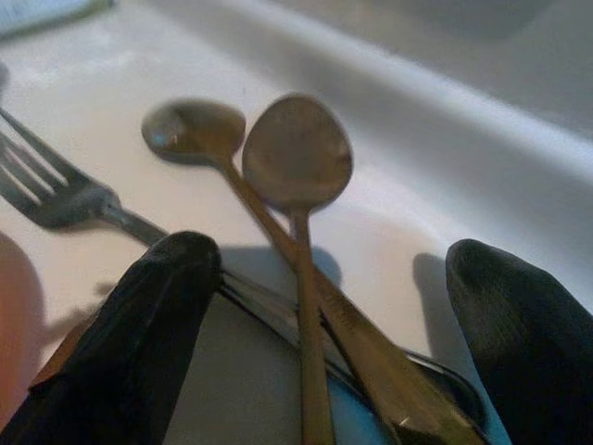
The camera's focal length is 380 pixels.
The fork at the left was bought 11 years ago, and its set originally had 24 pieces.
- 30 cm — is the fork at 46,190 closer than that to the camera?
= Yes
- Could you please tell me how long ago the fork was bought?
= 11 years ago
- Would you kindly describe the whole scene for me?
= Several pieces of metal cutlery lie crossed over one another in what looks like a white sink or basin. Two dark gripper fingers reach in from the lower left and right, and part of a pinkish-orange object shows at the left edge.
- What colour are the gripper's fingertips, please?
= The gripper's fingertips are black.
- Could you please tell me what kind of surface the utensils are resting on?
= A smooth white surface, like a sink or basin
